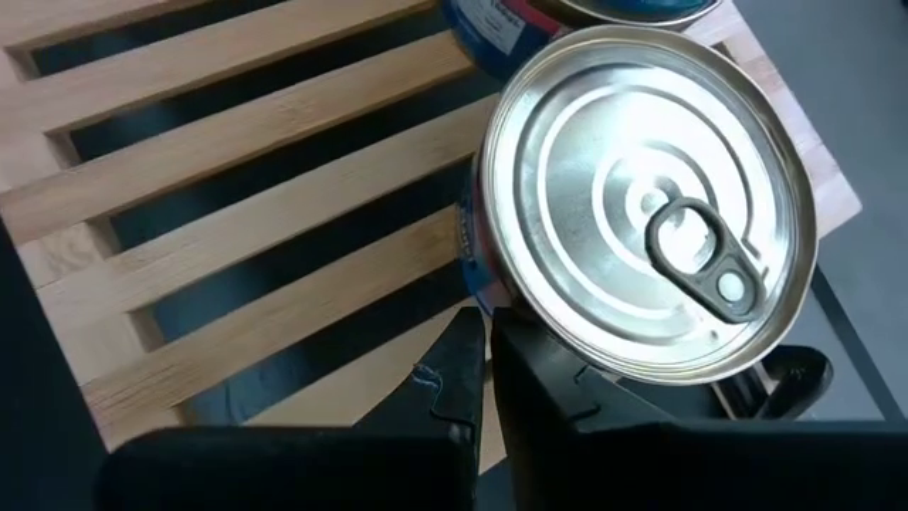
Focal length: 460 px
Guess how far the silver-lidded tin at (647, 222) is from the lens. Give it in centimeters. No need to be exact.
Its depth is about 10 cm.

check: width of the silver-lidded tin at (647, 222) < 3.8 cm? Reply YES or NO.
NO

